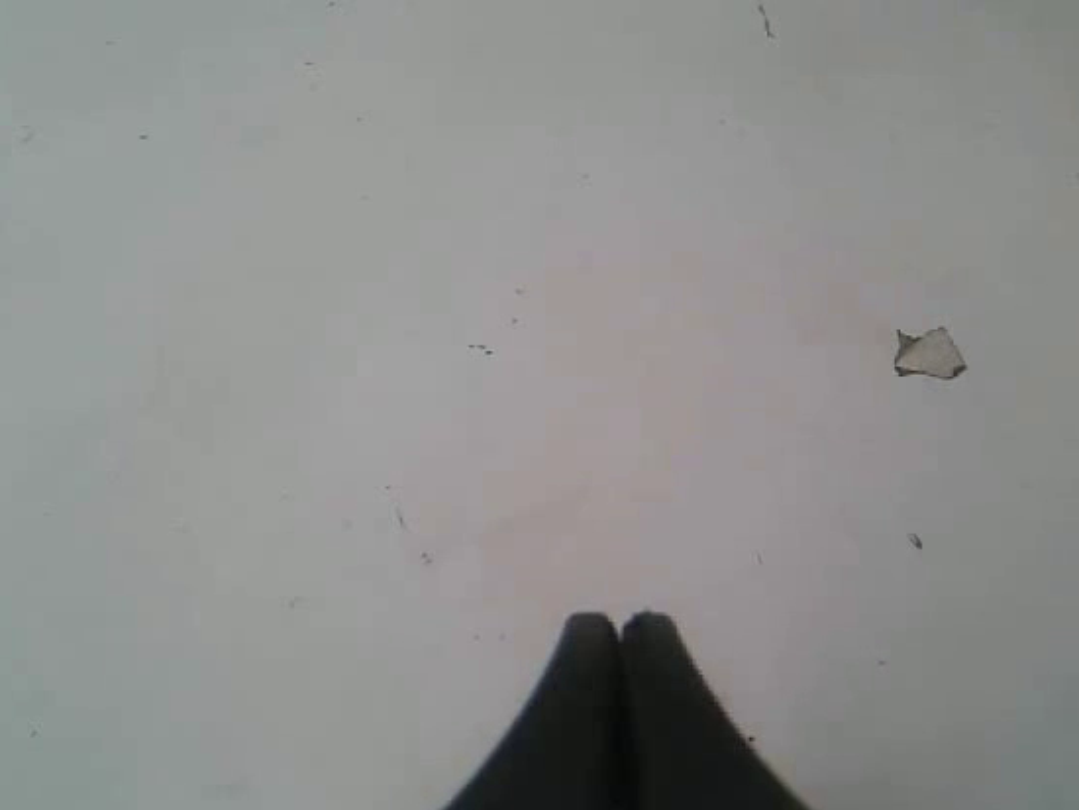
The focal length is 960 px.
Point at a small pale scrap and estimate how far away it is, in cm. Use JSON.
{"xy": [928, 354], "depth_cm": 29.5}
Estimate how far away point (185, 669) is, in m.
0.243
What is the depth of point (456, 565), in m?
0.257
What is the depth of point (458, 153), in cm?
38.5
